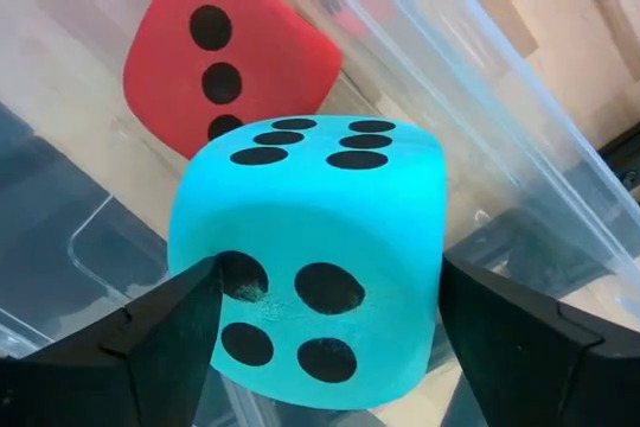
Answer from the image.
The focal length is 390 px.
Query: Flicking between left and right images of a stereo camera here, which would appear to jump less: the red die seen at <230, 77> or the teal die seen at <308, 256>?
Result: The red die
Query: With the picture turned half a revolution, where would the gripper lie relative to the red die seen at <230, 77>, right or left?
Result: Left
